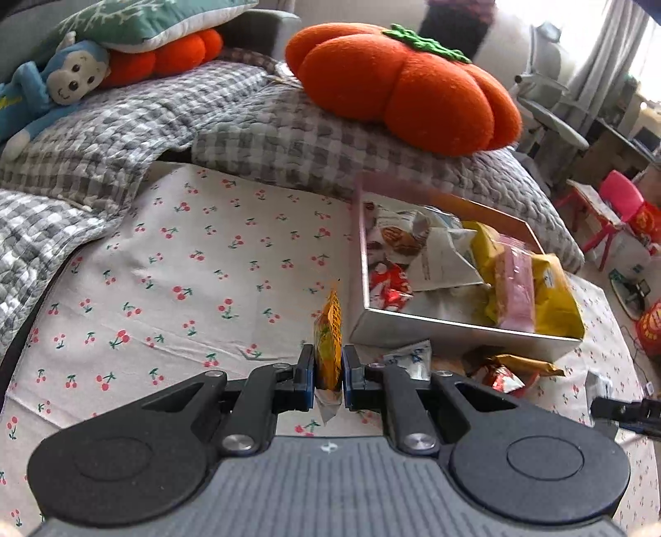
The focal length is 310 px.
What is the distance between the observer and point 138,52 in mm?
295

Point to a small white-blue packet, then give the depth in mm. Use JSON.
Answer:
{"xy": [411, 357], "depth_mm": 217}

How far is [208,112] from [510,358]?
485 millimetres

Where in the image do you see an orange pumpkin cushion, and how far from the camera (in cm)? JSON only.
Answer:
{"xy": [409, 94], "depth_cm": 28.1}

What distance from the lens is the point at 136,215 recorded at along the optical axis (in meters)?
0.258

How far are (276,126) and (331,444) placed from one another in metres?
0.345

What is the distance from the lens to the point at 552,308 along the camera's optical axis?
0.242 metres

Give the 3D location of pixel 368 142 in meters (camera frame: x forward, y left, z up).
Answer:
(0.343, -0.049, 0.167)

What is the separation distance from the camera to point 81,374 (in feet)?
0.541

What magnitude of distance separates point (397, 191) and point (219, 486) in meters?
0.344

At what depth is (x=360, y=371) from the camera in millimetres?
106

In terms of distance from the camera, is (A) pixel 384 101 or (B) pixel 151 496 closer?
(B) pixel 151 496

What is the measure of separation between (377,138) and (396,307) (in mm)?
224

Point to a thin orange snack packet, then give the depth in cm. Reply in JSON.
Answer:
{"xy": [328, 335], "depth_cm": 12.2}

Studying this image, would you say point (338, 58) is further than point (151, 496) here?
Yes

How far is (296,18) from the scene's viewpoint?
0.567 meters

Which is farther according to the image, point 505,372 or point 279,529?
point 505,372

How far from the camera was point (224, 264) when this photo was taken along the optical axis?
0.263m

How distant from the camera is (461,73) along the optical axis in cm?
29.1

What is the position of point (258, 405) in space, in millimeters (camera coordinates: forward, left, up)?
(75, 18, -32)

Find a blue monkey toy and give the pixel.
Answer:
(53, 94)

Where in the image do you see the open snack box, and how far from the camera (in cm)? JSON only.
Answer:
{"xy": [455, 331], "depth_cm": 21.6}
